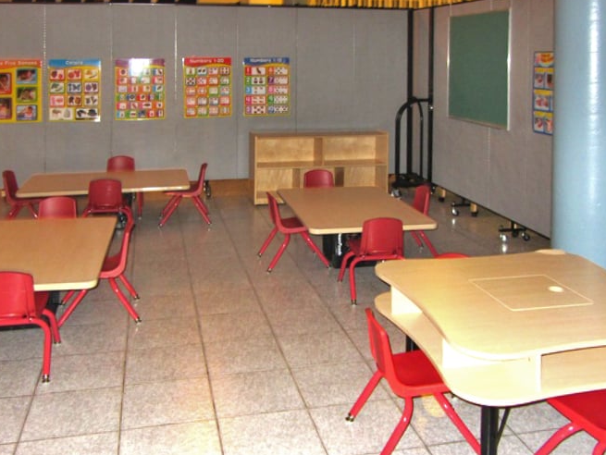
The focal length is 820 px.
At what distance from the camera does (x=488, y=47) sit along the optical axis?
967 centimetres

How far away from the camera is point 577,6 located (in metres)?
5.96

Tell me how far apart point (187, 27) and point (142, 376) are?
727 centimetres

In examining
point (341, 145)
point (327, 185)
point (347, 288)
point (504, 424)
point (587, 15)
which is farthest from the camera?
point (341, 145)

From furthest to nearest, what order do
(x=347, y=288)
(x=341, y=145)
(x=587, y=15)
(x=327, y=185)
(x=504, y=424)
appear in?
1. (x=341, y=145)
2. (x=327, y=185)
3. (x=347, y=288)
4. (x=587, y=15)
5. (x=504, y=424)

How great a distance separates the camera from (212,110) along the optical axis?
38.2 feet

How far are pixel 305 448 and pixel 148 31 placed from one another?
832cm

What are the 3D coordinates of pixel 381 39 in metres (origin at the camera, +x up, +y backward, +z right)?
(2.77, -12.04, 1.16)

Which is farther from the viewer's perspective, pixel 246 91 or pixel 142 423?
pixel 246 91

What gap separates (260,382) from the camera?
5.12m

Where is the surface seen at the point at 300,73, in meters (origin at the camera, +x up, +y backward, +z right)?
(2.23, -11.85, -0.04)

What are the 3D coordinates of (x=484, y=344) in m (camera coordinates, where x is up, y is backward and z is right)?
(-0.52, -3.61, 0.80)

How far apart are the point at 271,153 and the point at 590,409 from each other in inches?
319

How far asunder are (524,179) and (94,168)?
5892 mm

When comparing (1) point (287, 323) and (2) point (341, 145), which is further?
(2) point (341, 145)

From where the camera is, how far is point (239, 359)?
551 centimetres

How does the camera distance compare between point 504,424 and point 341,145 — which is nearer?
point 504,424

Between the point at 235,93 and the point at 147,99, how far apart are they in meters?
1.23

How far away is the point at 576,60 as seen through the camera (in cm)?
603

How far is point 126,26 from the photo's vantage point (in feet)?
36.9

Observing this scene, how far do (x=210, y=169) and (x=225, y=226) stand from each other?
86.2 inches

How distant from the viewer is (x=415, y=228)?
6.85m

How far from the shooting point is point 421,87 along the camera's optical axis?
1199 cm
